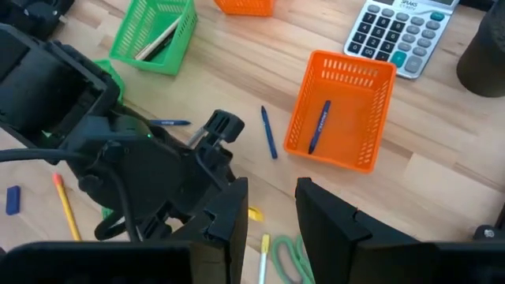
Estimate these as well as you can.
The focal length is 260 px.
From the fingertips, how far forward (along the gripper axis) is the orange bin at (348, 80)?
30.1 cm
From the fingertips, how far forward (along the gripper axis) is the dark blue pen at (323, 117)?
27.8 cm
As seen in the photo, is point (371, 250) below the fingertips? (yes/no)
yes
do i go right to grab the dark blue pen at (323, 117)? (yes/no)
yes
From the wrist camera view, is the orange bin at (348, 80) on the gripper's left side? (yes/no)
no
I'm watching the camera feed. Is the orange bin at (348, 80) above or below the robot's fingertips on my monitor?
above
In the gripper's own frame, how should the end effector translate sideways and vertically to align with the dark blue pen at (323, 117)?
9.9 cm to the right / 4.1 cm down
